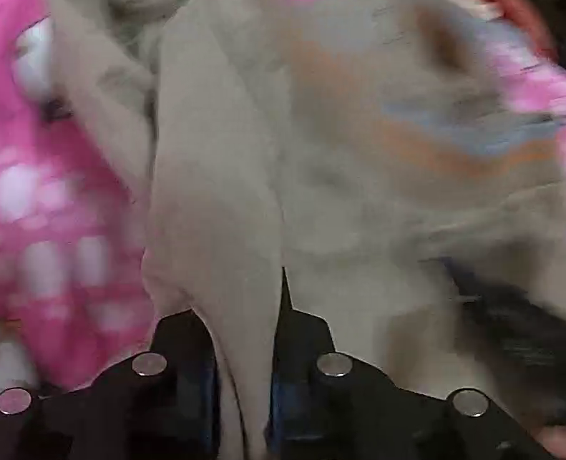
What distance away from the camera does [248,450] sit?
0.290 ft

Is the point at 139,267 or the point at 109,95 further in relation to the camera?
the point at 139,267

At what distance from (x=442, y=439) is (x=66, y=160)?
0.595 feet

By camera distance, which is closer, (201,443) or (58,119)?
(201,443)

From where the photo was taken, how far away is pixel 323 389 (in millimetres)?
81

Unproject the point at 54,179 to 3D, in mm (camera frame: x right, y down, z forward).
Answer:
(-101, -20, 176)

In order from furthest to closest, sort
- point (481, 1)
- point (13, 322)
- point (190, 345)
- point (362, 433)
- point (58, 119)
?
point (481, 1) > point (58, 119) > point (13, 322) > point (190, 345) > point (362, 433)

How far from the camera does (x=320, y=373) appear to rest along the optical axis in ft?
0.27

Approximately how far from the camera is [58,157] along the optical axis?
0.18 metres

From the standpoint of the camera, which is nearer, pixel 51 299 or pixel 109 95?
pixel 109 95

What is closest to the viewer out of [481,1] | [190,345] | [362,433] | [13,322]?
[362,433]

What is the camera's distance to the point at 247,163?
11.0 centimetres

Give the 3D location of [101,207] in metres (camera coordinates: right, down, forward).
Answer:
(-0.082, -0.009, 0.189)

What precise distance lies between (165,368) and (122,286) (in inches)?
4.64

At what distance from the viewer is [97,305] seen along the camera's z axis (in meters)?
0.18

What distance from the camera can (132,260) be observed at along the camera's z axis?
0.19m

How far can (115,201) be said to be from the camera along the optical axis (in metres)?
0.19

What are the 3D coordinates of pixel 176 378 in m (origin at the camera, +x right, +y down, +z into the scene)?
(-0.021, 0.030, 0.083)

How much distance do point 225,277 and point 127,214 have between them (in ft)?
0.37

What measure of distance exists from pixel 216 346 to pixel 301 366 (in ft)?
0.06

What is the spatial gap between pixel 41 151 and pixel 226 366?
0.14 metres

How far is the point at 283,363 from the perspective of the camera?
9.0 centimetres
